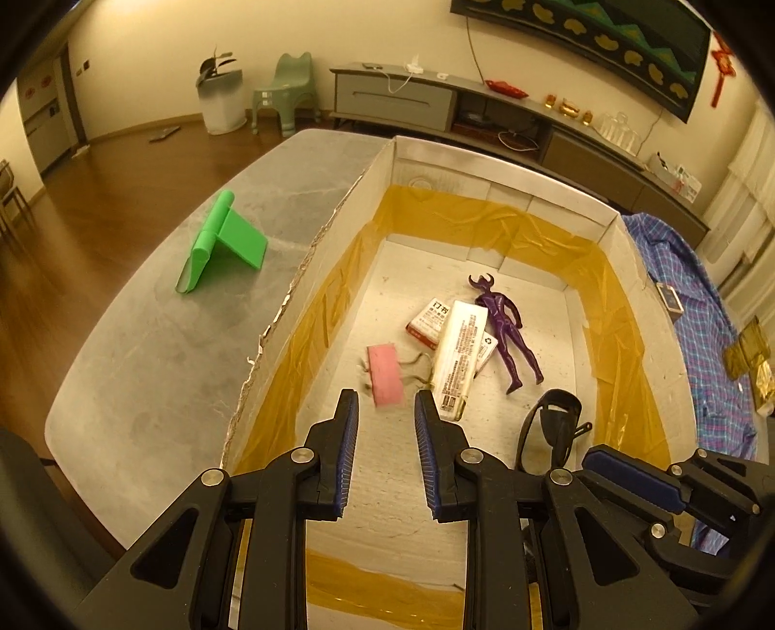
**Question:** Is the green stand @ (224, 226) closer to the image's right edge than to its left edge?
**Answer:** no

**Question:** Starting from the middle of the photo, should the arm slide right or left to touch the green stand @ (224, 226)?
**Answer:** left

